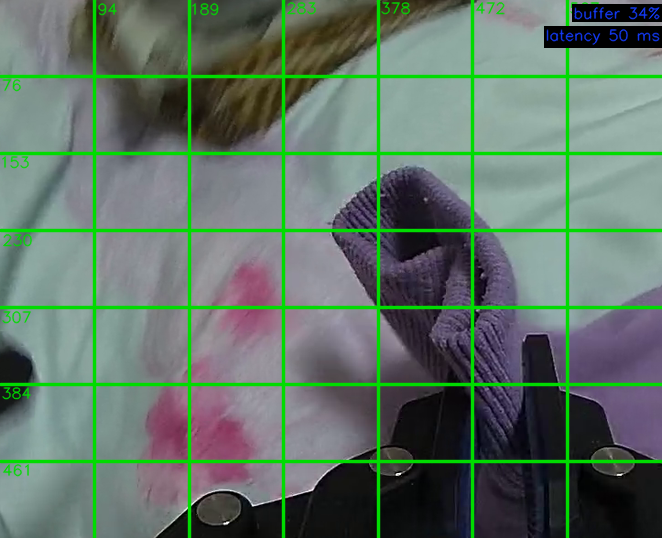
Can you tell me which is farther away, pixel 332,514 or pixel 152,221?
Pixel 152,221.
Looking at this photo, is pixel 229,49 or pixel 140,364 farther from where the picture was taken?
Pixel 229,49.
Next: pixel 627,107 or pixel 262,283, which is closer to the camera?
Pixel 262,283.
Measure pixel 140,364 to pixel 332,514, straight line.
6 in.
